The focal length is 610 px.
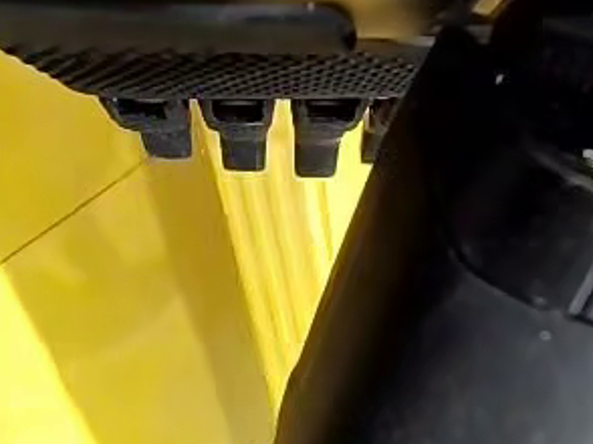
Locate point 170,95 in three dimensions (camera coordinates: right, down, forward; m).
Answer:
(-0.020, -0.020, 0.100)

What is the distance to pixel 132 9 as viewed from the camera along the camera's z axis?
0.204 feet

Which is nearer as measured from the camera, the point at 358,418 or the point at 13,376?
the point at 358,418

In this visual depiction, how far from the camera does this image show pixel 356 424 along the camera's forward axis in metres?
0.076

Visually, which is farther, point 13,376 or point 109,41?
point 13,376

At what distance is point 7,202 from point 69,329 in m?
0.166

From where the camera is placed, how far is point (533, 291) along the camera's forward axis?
0.204 feet

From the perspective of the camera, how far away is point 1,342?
604 millimetres

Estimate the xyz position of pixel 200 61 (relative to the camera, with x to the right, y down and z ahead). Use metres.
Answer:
(-0.013, -0.022, 0.083)

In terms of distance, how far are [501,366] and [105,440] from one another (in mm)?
777

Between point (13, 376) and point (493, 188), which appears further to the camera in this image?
point (13, 376)

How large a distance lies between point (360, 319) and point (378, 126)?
0.070 m

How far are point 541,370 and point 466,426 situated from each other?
0.45 inches

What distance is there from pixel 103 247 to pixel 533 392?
679 mm

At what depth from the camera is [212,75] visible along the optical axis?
3.53 inches

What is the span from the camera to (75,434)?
0.712 meters

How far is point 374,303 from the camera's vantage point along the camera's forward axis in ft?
0.234

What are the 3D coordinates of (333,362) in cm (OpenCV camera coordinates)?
(0.5, 1.8, 7.7)

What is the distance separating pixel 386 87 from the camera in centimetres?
9.6

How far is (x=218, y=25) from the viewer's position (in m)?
0.064
